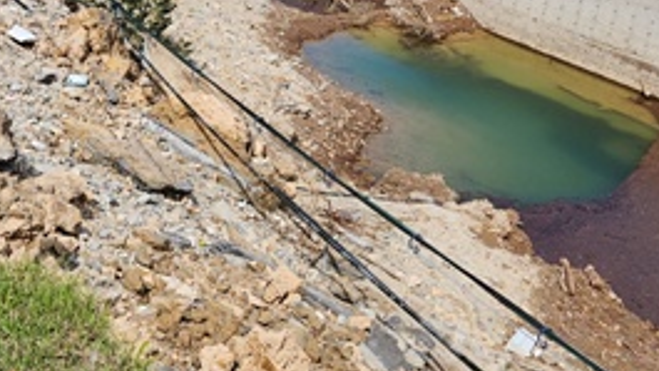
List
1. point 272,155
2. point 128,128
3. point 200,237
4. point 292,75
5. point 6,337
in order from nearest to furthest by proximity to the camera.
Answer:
point 6,337, point 200,237, point 128,128, point 272,155, point 292,75

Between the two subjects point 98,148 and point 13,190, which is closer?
point 13,190

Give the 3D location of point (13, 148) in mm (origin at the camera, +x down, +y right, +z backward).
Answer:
(-356, -3048, -7707)

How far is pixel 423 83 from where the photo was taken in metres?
18.7

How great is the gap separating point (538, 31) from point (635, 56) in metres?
2.53

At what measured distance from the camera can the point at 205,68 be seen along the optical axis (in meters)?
15.4

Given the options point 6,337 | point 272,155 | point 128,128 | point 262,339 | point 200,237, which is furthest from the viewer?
point 272,155

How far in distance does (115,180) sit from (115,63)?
3.87 meters

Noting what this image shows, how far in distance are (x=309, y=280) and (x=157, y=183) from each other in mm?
1847

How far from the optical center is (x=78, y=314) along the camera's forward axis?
16.6 ft

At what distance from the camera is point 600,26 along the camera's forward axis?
1952 centimetres

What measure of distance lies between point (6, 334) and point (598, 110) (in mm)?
15943

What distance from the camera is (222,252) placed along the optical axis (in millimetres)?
7480

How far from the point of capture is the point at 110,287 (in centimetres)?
596

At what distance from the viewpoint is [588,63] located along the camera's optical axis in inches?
791

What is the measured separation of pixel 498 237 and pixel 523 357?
3333 mm

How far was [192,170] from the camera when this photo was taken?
32.2 ft

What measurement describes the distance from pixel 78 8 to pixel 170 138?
5.13 m

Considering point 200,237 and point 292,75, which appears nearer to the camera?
point 200,237

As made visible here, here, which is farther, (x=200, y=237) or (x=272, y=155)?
(x=272, y=155)

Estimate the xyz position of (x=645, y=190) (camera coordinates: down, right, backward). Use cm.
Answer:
(6, 551, -1528)

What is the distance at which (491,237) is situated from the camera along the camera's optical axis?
40.1 ft

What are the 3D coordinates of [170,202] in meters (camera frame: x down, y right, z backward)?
(0.17, -1.62, -8.27)
